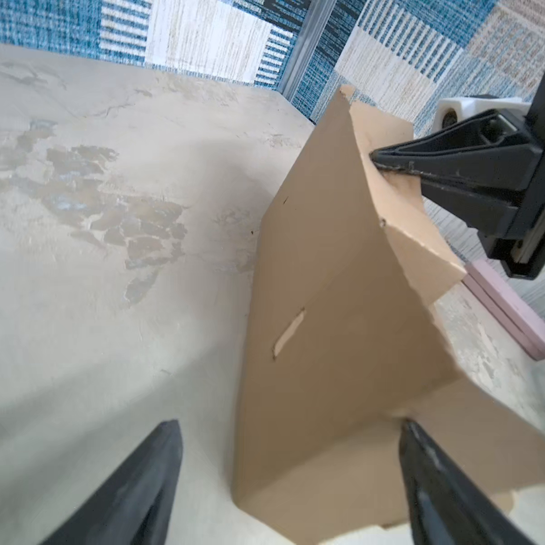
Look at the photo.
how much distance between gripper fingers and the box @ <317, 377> Approx. 3.8 cm.
